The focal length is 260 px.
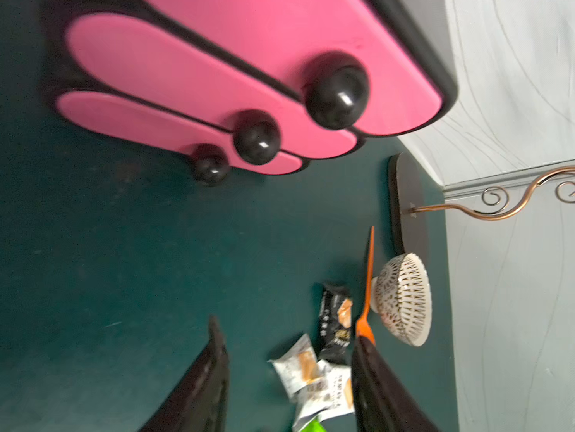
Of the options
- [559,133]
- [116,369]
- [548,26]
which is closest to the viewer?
[116,369]

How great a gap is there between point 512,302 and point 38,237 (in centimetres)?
78.7

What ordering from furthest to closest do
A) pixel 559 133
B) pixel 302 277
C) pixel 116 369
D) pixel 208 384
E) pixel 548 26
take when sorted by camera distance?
pixel 559 133 > pixel 548 26 > pixel 302 277 > pixel 116 369 > pixel 208 384

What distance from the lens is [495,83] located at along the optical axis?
0.435 metres

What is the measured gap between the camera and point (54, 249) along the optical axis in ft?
0.508

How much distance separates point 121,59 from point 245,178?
0.152 meters

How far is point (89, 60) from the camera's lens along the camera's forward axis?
0.339 ft

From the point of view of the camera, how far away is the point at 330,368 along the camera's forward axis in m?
0.282

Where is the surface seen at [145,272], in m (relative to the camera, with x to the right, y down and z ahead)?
(-0.099, 0.036, 0.185)

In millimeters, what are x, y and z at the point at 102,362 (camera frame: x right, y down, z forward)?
(-112, 83, 164)

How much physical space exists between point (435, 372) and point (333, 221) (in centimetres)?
37.2

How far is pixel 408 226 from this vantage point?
1.497ft

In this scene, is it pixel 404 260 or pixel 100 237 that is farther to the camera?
pixel 404 260

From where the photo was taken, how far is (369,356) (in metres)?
0.084

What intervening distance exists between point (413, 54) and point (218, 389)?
0.431 feet

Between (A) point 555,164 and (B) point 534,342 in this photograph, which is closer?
(B) point 534,342

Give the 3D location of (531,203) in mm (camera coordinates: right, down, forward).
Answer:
(580, -29, 604)

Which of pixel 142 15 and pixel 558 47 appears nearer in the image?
pixel 142 15

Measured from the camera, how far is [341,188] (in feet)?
1.176

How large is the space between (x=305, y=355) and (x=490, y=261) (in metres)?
0.595

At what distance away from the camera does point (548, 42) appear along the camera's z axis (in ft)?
1.206

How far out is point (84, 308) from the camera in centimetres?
16.1

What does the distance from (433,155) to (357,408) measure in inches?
25.58
